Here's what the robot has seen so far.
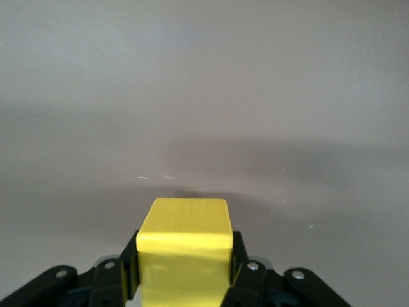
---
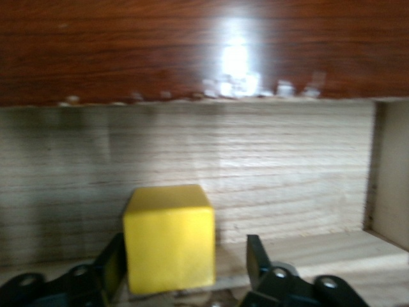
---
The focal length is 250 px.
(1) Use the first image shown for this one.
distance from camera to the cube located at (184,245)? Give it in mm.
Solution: 137mm
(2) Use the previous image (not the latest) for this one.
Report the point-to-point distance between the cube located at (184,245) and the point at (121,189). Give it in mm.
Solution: 94mm
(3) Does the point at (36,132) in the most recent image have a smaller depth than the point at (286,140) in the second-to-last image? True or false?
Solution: true
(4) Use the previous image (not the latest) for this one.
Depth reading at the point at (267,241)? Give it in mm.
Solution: 217mm
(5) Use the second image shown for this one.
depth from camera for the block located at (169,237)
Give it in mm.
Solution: 136mm
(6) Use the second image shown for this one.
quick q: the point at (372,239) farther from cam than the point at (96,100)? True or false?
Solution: true
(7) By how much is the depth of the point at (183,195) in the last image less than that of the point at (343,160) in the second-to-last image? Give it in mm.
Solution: 39mm
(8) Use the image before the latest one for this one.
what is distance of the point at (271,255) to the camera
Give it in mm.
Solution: 219mm
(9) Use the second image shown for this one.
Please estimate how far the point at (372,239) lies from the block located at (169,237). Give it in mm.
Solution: 179mm
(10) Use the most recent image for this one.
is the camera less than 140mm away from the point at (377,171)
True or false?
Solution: false
